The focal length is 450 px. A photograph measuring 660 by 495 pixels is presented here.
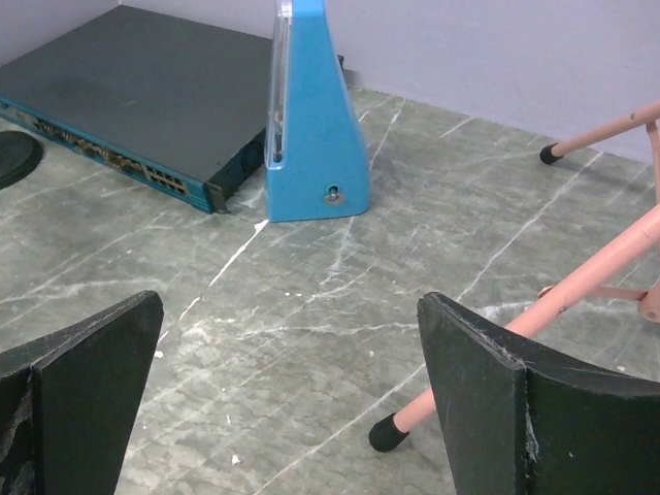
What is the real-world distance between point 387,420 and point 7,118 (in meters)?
0.64

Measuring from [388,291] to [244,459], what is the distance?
0.18 meters

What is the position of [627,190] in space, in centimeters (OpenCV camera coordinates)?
(31.0, -6.0, 48.1)

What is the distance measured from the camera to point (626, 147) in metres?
0.51

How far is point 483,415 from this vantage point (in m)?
0.10

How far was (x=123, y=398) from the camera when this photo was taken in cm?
11.7

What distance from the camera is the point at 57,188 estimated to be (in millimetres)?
509

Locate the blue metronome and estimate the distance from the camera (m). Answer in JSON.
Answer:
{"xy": [315, 134], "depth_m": 0.399}

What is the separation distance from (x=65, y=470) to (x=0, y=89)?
0.69 meters

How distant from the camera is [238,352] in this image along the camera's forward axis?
0.37 m

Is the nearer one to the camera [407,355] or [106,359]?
[106,359]

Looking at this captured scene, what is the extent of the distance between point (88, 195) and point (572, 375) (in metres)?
0.54

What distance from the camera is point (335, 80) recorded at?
14.51 inches

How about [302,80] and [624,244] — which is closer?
[624,244]

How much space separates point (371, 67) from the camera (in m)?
0.61

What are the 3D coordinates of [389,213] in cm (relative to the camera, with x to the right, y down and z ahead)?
(6.1, -3.5, 46.8)

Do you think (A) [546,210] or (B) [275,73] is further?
(A) [546,210]

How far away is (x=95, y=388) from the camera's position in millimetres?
101
